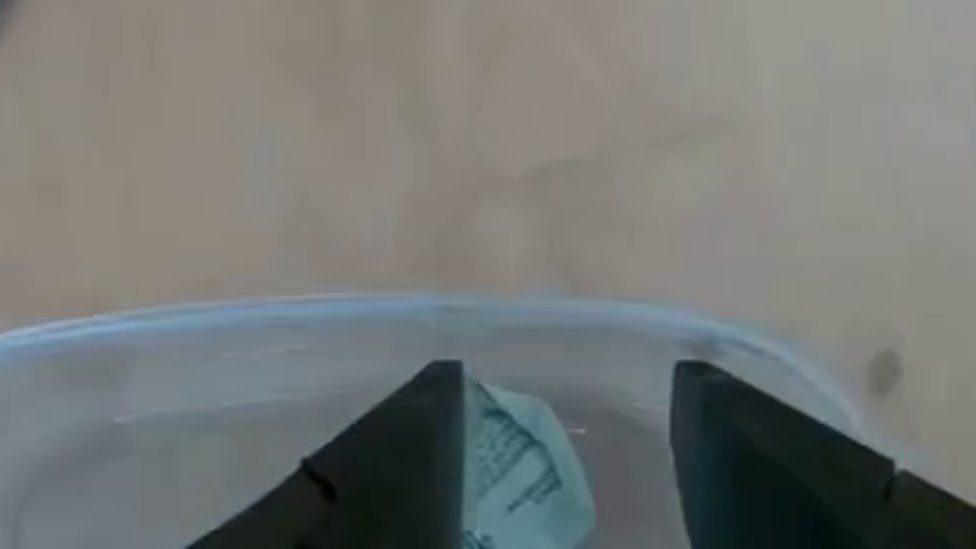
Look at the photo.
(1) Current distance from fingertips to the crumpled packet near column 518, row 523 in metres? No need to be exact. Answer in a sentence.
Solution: Measured from the fingertips, the crumpled packet near column 518, row 523 is 0.02 m away.
